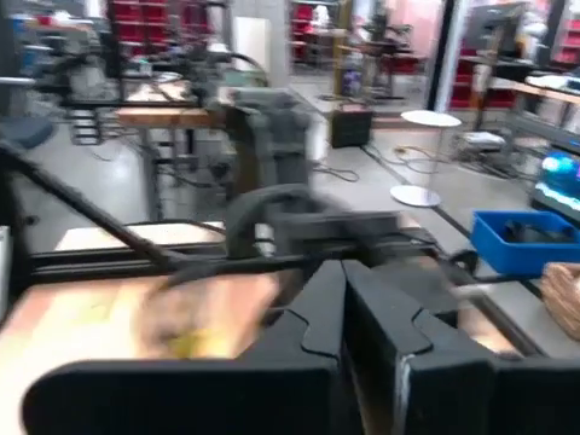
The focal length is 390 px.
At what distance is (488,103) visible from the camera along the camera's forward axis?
4478mm

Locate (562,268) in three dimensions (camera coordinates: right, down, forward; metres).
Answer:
(1.309, 0.247, 1.844)

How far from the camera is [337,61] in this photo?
5555 millimetres

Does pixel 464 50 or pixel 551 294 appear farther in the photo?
pixel 464 50

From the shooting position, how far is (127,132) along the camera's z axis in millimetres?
2081

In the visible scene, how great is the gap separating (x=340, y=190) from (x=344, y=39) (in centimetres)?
322.2

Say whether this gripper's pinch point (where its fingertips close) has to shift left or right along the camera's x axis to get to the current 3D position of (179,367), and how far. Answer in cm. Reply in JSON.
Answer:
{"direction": "left", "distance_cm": 2.4}

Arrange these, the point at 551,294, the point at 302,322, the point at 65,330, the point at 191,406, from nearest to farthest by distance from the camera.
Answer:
the point at 191,406
the point at 302,322
the point at 65,330
the point at 551,294

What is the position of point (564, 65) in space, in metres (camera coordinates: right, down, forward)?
(2.369, -1.306, 3.293)

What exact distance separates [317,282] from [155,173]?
2230mm

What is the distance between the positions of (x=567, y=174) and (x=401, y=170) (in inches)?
52.83

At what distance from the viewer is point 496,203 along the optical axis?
3.155 m

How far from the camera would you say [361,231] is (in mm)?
204

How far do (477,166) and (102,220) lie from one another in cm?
402.0

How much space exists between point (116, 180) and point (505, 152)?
11.622 ft

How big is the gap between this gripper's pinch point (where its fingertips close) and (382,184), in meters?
3.411

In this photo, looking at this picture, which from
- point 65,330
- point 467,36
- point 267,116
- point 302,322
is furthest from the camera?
point 467,36

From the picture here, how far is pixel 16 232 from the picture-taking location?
619 millimetres

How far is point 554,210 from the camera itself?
2.942 metres

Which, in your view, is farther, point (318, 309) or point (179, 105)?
point (179, 105)

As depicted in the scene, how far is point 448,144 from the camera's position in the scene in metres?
4.217

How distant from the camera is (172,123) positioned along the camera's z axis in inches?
75.95

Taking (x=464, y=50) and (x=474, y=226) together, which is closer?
(x=474, y=226)

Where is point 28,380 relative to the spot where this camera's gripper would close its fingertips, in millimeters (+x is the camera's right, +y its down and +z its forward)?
(-331, 179, 377)

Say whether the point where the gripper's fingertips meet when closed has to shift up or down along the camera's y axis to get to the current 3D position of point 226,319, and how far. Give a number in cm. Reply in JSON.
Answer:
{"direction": "down", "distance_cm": 13.4}

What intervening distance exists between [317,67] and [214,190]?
3571 millimetres

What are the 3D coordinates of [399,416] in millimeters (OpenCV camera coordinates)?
(18, 32, 63)
